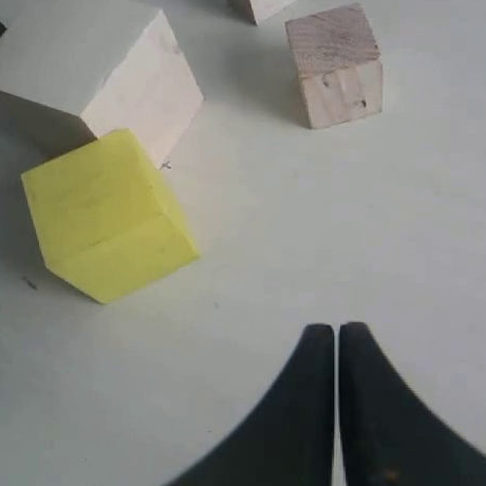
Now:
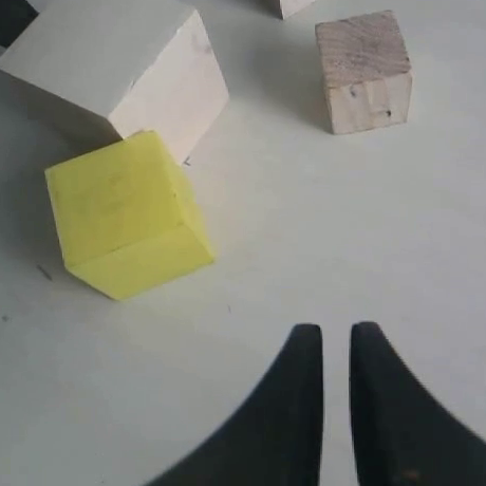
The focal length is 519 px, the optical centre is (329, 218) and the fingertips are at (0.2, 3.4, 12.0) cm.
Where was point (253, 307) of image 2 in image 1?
[240, 305]
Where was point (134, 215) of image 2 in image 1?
[112, 209]
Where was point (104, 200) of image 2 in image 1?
[80, 196]
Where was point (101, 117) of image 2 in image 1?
[74, 116]
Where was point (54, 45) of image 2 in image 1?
[24, 54]
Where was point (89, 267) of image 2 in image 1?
[71, 265]
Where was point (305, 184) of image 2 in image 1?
[286, 179]
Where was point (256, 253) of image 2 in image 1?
[240, 249]
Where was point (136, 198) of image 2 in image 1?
[113, 193]
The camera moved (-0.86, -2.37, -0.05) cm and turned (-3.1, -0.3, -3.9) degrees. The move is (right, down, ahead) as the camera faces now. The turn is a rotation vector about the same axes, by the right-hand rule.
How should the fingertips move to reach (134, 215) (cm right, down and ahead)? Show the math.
Match in image 1: (112, 209)
Lens distortion: small
Without the rotation = (112, 209) rotated by (3.1, 0.3, 3.9) degrees = (117, 166)
Shift in y = 166 - 215 = -49 px
Pixels from centre = 166 - 218 = -52 px
Depth = (focal length * move down - pixels from centre * move ahead) / shift = (519 * (-2.37) - (-52) * (-0.05)) / (-49) = (-1230.03 - 2.6) / (-49) = -1232.63 / (-49) = 25.2 cm
Right of the camera = (x - centre x) * depth / focal length = (134 - 329) * 25.2 / 519 = -9.5 cm
Down from the camera = (y - centre y) * depth / focal length = (215 - 218) * 25.2 / 519 = -0.1 cm
From the fingertips = (right, down, depth) - fingertips = (-9.5, -0.1, 25.2) - (0.2, 3.4, 12.0) = (-9.7, -3.5, 13.2) cm
Would the fingertips close on that exact spot? no
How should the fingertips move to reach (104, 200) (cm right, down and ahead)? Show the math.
Match in image 1: (80, 196)
Lens distortion: small
Without the rotation = (80, 196) rotated by (3.1, 0.3, 3.9) degrees = (85, 151)
Shift in y = 151 - 200 = -49 px
Pixels from centre = 151 - 218 = -67 px
Depth = (focal length * move down - pixels from centre * move ahead) / shift = (519 * (-2.37) - (-67) * (-0.05)) / (-49) = (-1230.03 - 3.35) / (-49) = -1233.38 / (-49) = 25.2 cm
Right of the camera = (x - centre x) * depth / focal length = (104 - 329) * 25.2 / 519 = -10.9 cm
Down from the camera = (y - centre y) * depth / focal length = (200 - 218) * 25.2 / 519 = -0.9 cm
From the fingertips = (right, down, depth) - fingertips = (-10.9, -0.9, 25.2) - (0.2, 3.4, 12.0) = (-11.1, -4.3, 13.2) cm
Would the fingertips close on that exact spot? no
